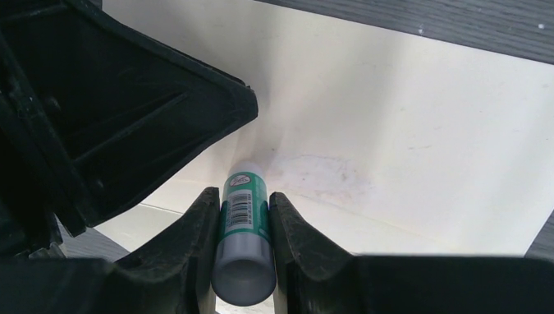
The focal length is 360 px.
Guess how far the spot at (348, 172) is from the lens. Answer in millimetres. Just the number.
172
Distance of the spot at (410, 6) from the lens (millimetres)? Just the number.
144
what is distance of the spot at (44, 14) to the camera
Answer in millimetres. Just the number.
85
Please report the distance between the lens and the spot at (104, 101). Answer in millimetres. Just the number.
107
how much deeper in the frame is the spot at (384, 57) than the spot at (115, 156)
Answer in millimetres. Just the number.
40
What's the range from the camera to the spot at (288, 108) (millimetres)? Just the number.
162
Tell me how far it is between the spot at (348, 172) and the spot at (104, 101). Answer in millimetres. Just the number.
112
